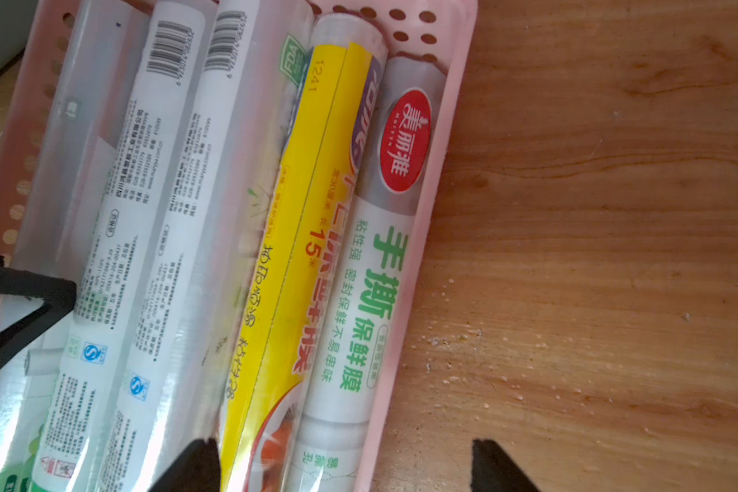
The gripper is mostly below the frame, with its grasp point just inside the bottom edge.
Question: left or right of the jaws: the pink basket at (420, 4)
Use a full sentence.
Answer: To reach the pink basket at (420, 4), the hand has to go right.

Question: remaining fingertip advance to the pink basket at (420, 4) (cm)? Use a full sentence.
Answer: Counting only the direction the gripper points, the pink basket at (420, 4) is ahead of the jaw tips by 14.2 centimeters.

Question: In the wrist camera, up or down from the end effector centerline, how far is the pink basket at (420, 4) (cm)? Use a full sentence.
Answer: The up/down offset of the pink basket at (420, 4) from the tool axis, in the tool frame, is 10.5 centimeters up.

